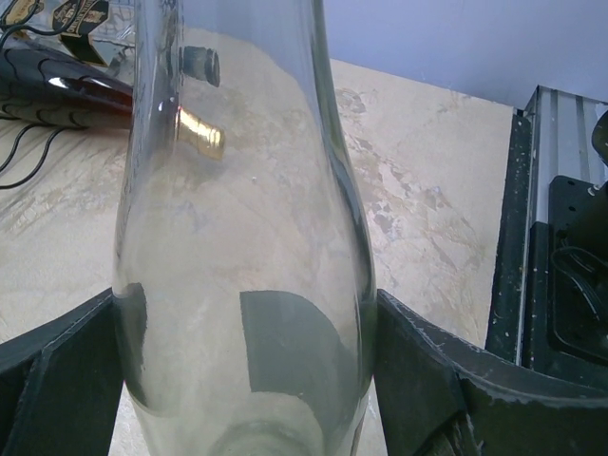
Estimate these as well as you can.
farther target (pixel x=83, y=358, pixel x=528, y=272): pixel x=528, y=272
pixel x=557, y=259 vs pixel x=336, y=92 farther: pixel x=336, y=92
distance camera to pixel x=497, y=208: 15.7 in
